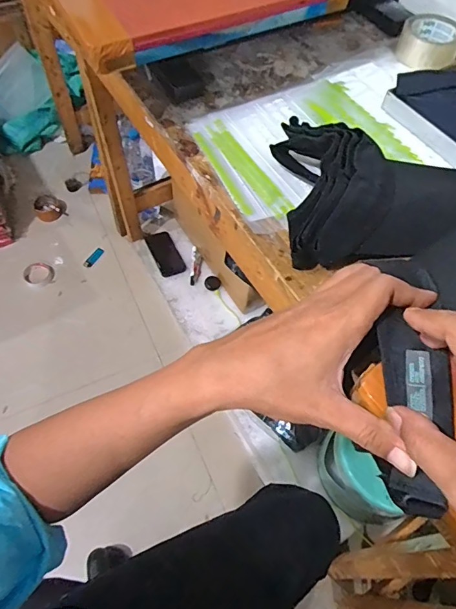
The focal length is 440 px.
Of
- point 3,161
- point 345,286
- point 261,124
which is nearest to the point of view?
point 345,286

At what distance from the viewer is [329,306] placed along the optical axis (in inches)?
12.26

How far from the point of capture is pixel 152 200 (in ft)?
4.470

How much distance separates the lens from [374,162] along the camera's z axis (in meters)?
0.511

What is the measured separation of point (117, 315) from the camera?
1309mm

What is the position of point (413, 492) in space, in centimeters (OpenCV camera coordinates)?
(11.5, 11.6, 27.2)

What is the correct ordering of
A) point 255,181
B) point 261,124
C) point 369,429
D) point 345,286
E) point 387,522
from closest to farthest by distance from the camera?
point 369,429, point 345,286, point 255,181, point 261,124, point 387,522

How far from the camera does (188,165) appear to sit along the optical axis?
0.610 metres

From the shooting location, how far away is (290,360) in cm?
29.7

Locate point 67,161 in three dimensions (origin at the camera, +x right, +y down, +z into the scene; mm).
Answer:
(-568, -504, 1552)

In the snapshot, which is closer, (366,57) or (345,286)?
(345,286)

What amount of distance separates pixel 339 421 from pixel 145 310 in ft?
3.502

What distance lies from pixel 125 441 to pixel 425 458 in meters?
0.212

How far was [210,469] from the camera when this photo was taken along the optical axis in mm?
1129

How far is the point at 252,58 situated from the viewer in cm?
75.4

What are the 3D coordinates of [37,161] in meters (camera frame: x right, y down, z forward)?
(-0.721, -0.540, 1.662)

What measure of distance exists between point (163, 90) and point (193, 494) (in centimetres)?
88.3

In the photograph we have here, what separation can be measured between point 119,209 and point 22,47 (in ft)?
2.719

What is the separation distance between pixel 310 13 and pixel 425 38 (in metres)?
0.281

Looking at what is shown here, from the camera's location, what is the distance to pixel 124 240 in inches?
56.66

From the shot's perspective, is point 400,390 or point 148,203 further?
point 148,203

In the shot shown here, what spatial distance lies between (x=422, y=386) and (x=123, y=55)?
1.591 feet

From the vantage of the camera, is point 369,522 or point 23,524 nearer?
point 23,524
